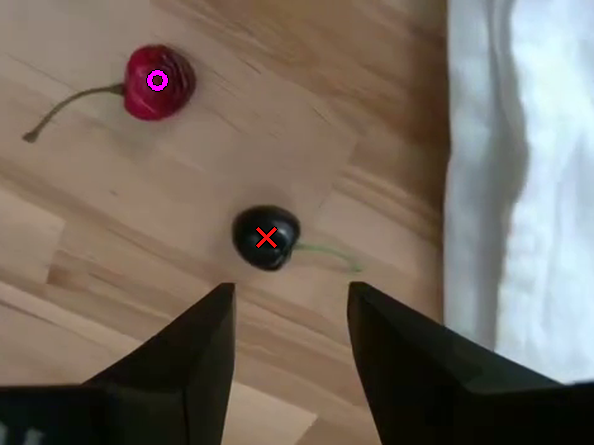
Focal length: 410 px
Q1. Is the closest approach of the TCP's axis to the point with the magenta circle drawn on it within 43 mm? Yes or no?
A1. No

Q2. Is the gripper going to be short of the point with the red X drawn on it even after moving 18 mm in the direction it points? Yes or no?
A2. Yes

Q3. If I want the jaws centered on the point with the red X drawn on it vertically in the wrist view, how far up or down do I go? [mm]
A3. Up by 2 mm

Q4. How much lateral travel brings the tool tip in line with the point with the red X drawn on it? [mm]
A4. Left by 8 mm

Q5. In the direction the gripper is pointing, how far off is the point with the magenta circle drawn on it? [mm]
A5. 40 mm

